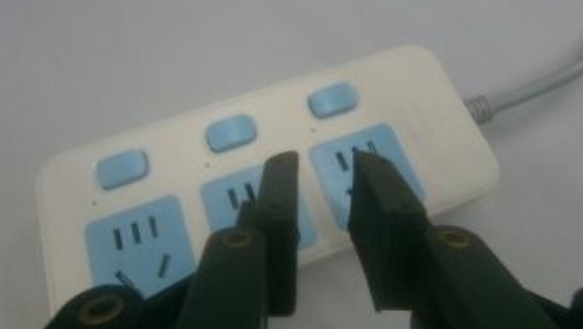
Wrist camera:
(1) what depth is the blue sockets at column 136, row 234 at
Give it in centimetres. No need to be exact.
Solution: That's 13 cm.
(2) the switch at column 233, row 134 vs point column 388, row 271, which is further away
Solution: The switch at column 233, row 134, I'd say.
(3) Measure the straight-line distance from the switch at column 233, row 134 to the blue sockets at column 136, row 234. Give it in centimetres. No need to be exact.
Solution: About 5 cm, straight-line.
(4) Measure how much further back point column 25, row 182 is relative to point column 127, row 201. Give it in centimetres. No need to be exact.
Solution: Close to 3 cm.
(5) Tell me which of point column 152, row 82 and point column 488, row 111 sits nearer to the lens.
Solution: Point column 488, row 111 is closer.
